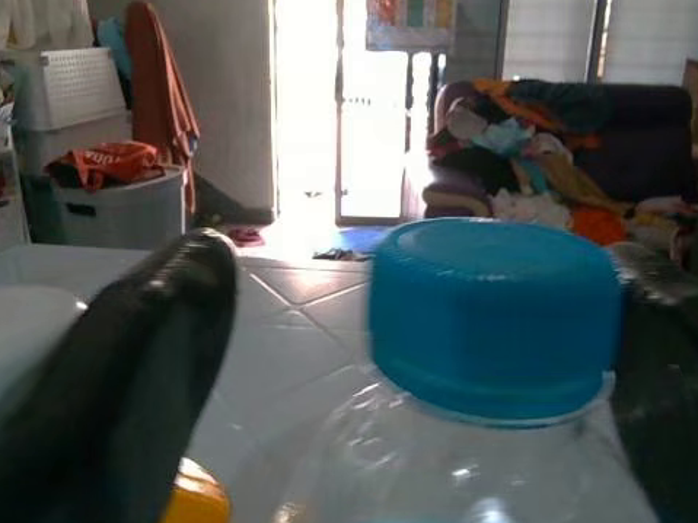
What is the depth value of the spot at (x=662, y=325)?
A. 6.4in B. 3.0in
B. 3.0in
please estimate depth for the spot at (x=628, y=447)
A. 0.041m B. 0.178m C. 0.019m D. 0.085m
D. 0.085m
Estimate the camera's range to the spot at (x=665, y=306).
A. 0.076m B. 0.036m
A. 0.076m
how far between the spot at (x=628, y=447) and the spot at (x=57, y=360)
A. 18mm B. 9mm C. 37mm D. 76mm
D. 76mm
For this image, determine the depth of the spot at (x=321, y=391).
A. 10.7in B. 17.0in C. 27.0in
B. 17.0in
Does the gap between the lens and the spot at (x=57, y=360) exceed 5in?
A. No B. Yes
A. No
